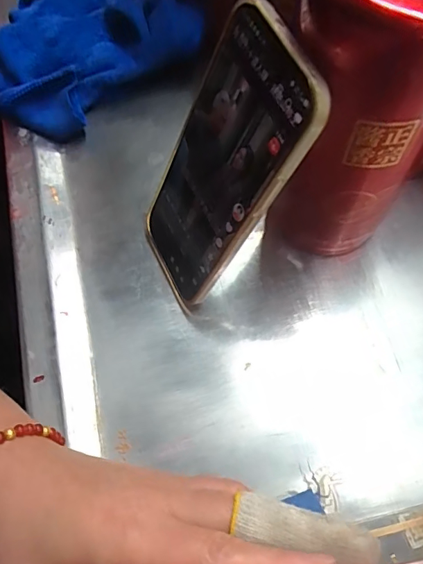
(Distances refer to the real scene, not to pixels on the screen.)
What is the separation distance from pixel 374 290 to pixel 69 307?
0.682 feet

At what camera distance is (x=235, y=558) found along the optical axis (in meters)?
0.167

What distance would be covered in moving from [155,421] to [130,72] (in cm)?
26.1

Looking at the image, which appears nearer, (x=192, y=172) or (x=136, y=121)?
(x=192, y=172)

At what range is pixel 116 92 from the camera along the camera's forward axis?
1.229 feet

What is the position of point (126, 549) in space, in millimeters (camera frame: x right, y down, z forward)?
(-34, 107, 170)

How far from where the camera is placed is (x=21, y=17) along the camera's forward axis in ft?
1.198

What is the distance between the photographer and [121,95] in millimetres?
377

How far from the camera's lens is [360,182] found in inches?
9.77

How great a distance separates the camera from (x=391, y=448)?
267 mm

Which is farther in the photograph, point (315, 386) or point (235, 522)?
point (315, 386)

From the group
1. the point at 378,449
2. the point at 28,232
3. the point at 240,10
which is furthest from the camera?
the point at 28,232

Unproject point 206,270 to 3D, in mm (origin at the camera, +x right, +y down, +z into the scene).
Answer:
(-3, -6, 281)

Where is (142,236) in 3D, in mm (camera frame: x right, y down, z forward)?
(-50, -32, 336)

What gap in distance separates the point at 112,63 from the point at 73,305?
0.186 metres

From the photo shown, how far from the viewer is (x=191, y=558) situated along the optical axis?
16.7 cm

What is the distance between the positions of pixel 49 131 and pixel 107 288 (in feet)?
0.452

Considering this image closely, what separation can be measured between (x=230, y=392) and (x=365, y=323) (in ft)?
0.329

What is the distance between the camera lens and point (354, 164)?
233 millimetres

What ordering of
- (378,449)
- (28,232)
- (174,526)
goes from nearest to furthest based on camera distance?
(174,526), (378,449), (28,232)

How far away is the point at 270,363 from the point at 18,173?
9.17 inches

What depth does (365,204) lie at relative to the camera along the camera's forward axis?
26.4 cm
